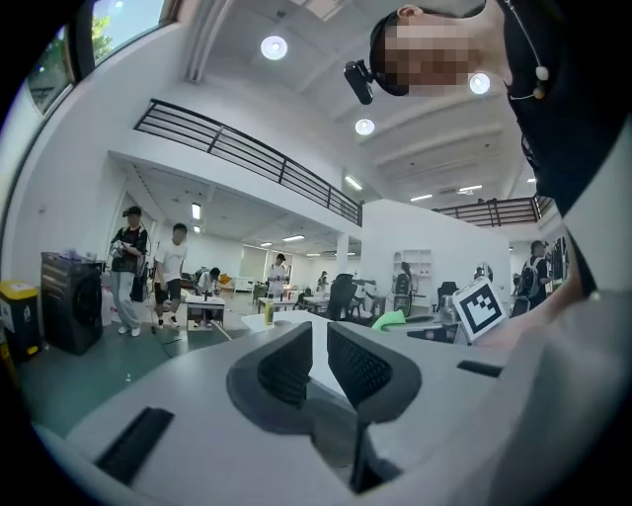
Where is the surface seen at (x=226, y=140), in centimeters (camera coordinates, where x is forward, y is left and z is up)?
(214.0, 168.3, 204.7)

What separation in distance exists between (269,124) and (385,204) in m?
3.769

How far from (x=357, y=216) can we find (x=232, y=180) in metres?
3.835

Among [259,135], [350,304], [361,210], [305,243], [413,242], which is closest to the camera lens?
[350,304]

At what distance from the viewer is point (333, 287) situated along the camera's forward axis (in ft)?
6.594

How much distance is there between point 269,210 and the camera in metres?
3.441

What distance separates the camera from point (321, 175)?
3.840m

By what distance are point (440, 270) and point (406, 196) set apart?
18.604ft

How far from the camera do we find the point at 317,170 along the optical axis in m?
3.739

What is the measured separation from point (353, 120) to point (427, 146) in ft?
9.333

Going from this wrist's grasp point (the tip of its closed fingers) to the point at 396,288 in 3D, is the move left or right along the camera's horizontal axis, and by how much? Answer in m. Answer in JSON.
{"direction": "right", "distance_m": 1.619}

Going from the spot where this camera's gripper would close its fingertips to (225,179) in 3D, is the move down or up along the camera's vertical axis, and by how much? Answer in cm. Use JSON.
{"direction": "up", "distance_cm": 120.0}

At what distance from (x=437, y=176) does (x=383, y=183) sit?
2.576 metres

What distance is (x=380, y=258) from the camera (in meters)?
3.861

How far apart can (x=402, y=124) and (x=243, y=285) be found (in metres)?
8.366

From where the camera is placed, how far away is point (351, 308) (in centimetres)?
234.6

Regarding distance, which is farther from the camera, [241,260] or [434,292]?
[241,260]

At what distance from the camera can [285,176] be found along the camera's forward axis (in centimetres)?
304.4

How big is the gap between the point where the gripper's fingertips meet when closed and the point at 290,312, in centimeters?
125.7

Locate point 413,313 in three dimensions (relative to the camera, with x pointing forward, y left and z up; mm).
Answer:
(2894, -2189, -1442)

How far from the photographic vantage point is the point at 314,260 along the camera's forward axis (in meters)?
6.212

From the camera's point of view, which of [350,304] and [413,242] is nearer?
[350,304]

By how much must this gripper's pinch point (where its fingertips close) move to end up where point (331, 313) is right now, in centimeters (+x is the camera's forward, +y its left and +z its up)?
(183.4, -18.7, -81.6)

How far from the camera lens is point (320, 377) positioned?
436 millimetres

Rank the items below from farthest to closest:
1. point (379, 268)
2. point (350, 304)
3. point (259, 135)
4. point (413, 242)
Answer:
point (379, 268), point (413, 242), point (259, 135), point (350, 304)

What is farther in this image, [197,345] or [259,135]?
[259,135]

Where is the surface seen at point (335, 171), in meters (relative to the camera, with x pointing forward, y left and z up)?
(4.231, -0.557, 2.433)
